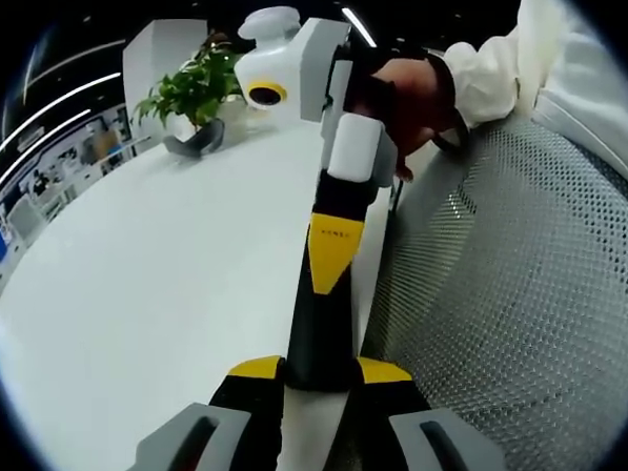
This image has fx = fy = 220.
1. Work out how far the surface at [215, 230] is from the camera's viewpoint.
The z-distance from the camera to the surface at [215, 230] is 9.1 inches.
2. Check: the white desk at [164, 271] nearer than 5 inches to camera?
no
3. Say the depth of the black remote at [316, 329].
The z-distance from the camera to the black remote at [316, 329] is 4.7 inches.
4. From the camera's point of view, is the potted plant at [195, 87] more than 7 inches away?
yes
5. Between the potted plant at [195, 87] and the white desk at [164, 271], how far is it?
The distance of the white desk at [164, 271] from the potted plant at [195, 87] is about 20.6 inches.
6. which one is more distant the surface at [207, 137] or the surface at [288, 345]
Of the surface at [207, 137] and the surface at [288, 345], the more distant from the viewpoint is the surface at [207, 137].
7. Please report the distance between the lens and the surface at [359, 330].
The camera's distance to the surface at [359, 330] comes out to 5.3 inches.
